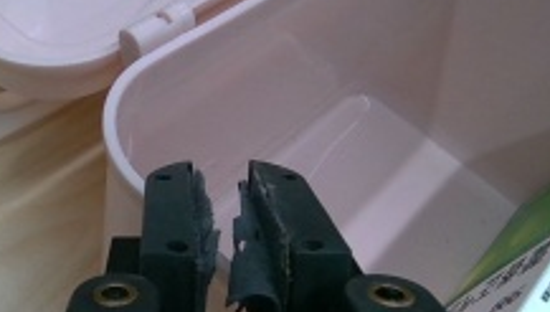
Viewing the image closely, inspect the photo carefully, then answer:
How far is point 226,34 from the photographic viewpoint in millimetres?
152

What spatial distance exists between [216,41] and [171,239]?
0.267ft

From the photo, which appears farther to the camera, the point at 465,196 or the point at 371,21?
the point at 465,196

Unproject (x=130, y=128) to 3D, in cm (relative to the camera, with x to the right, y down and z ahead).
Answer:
(-3.5, -0.7, 13.2)

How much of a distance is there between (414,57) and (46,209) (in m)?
0.199

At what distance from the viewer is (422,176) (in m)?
0.311

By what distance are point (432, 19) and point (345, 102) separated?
0.215ft

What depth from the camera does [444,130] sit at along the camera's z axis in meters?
0.318

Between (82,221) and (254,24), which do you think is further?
(82,221)

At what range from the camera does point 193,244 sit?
8.0 centimetres

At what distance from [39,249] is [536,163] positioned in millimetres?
241

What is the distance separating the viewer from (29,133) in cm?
25.5

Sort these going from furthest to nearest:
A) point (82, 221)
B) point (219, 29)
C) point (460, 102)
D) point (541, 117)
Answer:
point (460, 102) > point (541, 117) > point (82, 221) > point (219, 29)

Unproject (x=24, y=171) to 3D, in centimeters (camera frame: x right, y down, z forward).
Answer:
(-11.7, 0.7, 24.2)

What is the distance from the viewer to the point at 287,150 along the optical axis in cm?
29.5

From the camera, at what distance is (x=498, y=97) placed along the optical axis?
291 mm

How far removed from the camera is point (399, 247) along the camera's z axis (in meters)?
0.281

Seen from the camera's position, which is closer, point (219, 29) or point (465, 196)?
point (219, 29)

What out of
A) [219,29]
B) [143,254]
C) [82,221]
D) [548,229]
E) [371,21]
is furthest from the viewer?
[371,21]

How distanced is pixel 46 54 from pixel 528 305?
0.147 meters

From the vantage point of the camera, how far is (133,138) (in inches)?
5.30

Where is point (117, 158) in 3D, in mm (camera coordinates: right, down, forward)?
(-28, 0, 97)
